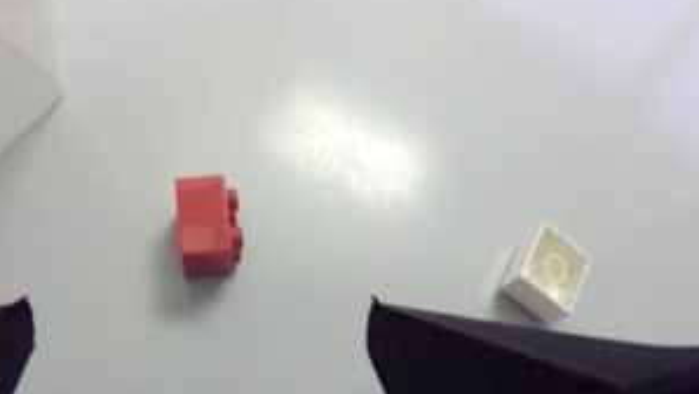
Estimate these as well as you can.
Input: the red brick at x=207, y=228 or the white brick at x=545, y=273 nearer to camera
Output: Closer: the red brick
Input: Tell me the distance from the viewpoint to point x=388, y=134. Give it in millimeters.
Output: Its depth is about 264 mm.
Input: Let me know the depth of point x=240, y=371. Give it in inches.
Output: The depth is 7.9 in.
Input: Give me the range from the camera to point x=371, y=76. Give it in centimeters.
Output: That's 27.8 cm.
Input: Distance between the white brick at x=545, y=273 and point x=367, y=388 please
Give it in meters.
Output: 0.093 m
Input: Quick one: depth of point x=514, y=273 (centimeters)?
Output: Maybe 23.6 cm.
